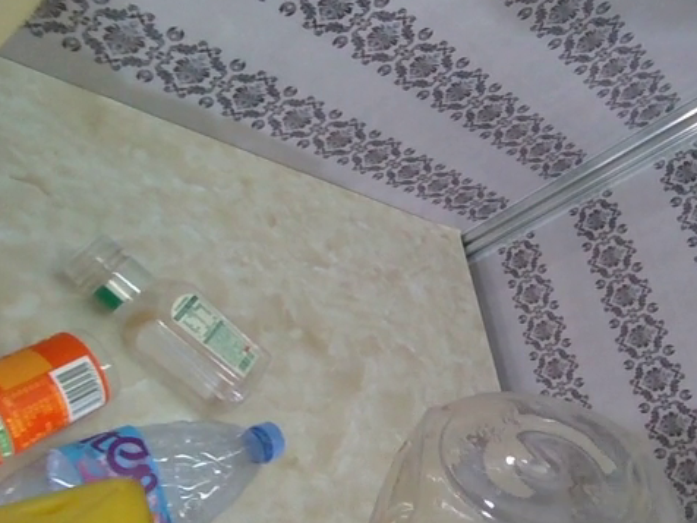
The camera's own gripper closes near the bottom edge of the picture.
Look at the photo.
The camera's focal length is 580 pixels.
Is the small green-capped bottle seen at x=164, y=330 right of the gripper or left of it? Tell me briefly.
The small green-capped bottle seen at x=164, y=330? left.
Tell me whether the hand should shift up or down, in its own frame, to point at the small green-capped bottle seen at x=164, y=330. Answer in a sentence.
It's down.
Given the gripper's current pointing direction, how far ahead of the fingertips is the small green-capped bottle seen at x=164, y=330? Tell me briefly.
0.299 m along the approach axis.
